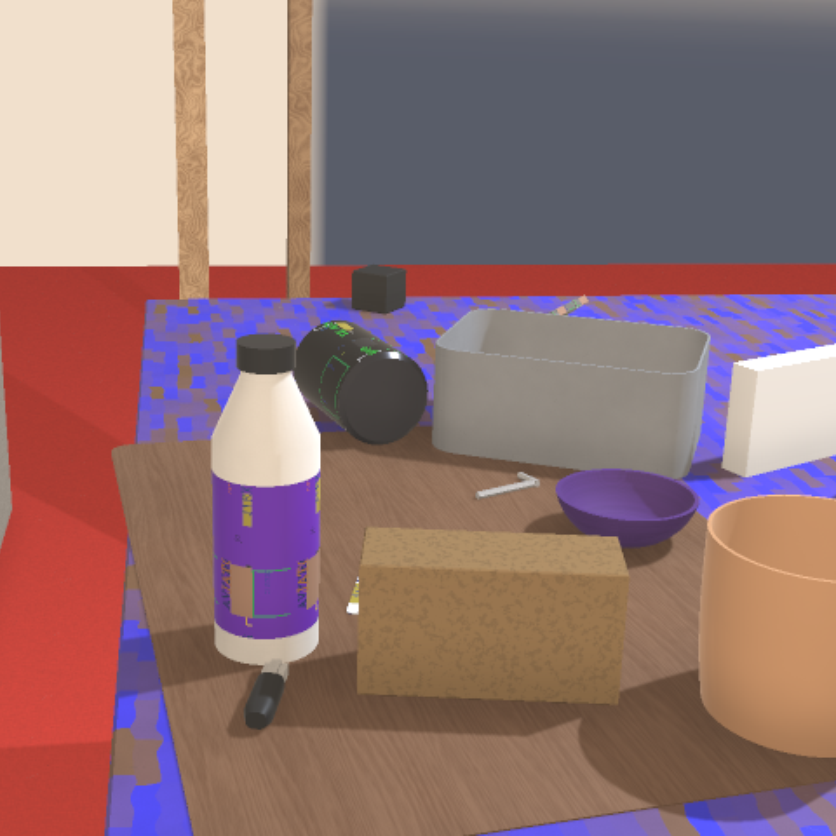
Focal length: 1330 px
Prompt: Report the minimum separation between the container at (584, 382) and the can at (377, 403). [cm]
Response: 0.5 cm.

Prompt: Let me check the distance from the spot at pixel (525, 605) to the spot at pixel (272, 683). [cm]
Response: 12.9 cm.

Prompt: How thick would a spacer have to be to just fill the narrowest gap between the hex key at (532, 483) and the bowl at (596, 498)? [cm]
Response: 5.6 cm.

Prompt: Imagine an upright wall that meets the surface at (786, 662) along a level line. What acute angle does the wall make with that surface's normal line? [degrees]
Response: 87 degrees.

